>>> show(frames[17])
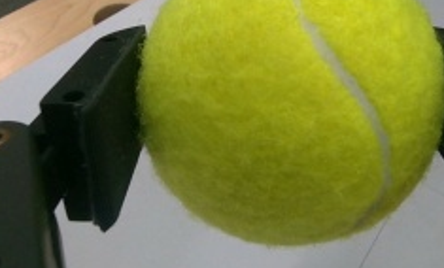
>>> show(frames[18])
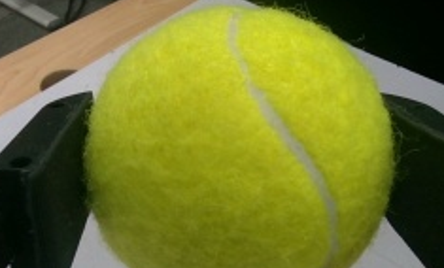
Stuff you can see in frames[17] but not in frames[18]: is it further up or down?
down
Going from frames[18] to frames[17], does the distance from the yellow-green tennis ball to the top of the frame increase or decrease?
decrease
